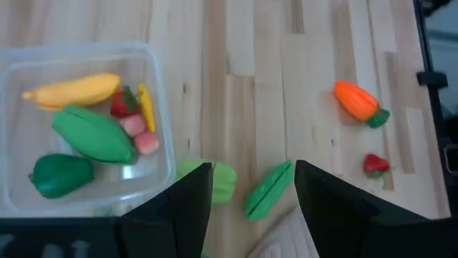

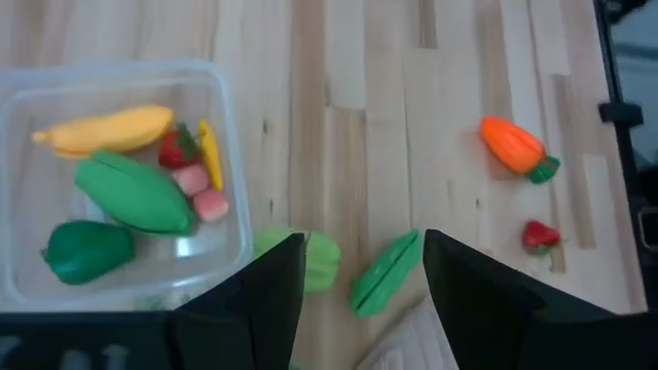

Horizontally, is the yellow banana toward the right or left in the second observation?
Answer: left
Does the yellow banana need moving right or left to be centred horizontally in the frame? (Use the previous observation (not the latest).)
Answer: right
